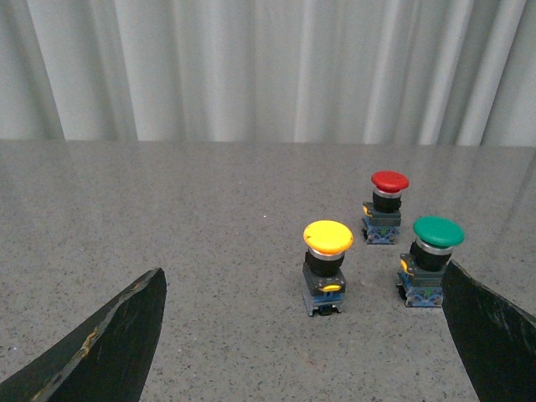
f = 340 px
Moving the green button toward the yellow cap at (330, 238): is that a move to the left or to the right in this view?
a. left
b. right
a
Estimate the width of the yellow cap at (330, 238): is it below 1.6 centimeters?
a. No
b. Yes
a
